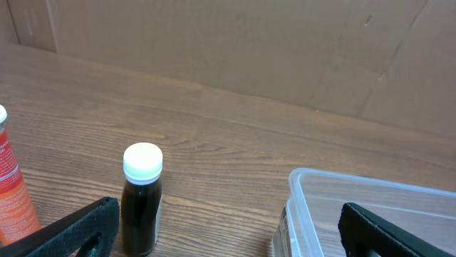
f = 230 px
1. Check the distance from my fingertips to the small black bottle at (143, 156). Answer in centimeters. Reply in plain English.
Looks like 10.9 cm.
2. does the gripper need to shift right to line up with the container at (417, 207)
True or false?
true
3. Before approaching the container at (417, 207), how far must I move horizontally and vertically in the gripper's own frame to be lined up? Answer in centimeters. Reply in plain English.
The in-plane displacement from the gripper axis to the container at (417, 207) amounts to 20.7 cm to the right and 11.5 cm down.
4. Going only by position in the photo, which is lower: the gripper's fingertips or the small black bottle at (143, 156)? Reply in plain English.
In the photo, the gripper's fingertips appear lower than the small black bottle at (143, 156).
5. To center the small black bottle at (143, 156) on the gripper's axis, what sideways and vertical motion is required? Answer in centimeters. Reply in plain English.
It's 6.6 cm to the left and 2.7 cm down in the gripper's frame.
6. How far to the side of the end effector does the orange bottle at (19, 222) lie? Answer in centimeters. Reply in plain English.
Just about 17.4 cm to the left.
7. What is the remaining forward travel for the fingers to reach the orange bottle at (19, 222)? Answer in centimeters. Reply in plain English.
Something like 6.7 cm.
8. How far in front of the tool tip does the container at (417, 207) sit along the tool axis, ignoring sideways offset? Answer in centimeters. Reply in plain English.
Around 11.8 cm to go.
